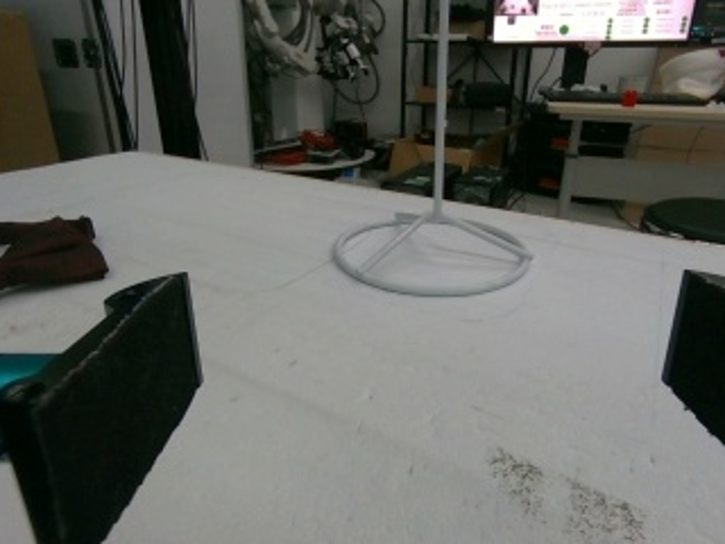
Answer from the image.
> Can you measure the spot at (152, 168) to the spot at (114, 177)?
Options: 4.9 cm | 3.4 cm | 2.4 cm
4.9 cm
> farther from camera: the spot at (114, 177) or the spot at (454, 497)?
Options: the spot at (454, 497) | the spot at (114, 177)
the spot at (114, 177)
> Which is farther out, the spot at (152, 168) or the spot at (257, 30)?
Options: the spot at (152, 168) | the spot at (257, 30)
the spot at (257, 30)
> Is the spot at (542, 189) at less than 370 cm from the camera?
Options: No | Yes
Yes
